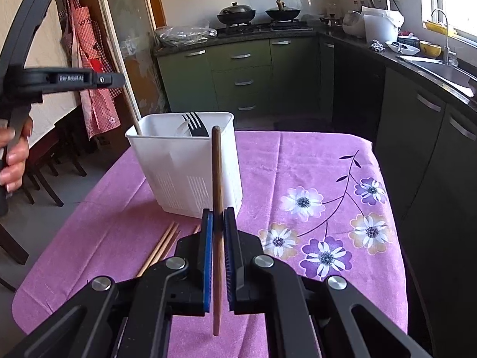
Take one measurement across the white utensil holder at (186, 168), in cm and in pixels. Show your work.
Physical span ≈ 16.3 cm
Edge pixels: (181, 112), (187, 216)
Span in pixels = √((187 − 181)² + (216 − 112)²) = 104 px
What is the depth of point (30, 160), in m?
1.377
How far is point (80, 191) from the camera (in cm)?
171.3
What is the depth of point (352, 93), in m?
1.198
